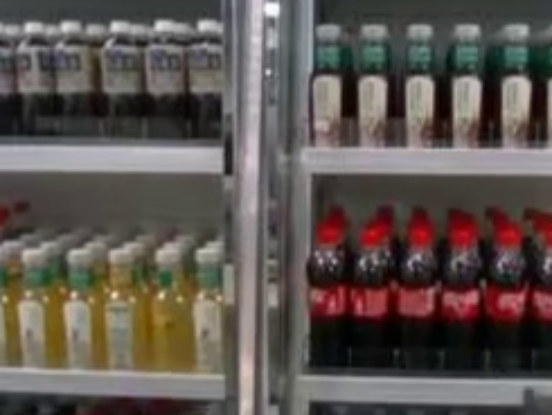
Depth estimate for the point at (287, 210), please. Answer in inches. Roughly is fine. 47 inches
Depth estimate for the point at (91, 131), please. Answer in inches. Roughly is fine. 50 inches
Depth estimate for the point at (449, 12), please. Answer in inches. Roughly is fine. 55 inches
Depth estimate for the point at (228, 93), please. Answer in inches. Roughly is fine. 42 inches
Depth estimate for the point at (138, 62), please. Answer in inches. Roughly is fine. 49 inches
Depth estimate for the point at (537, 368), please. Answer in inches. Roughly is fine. 44 inches
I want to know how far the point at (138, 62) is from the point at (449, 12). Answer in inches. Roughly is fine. 23 inches
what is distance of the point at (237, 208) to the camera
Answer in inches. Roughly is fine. 42 inches
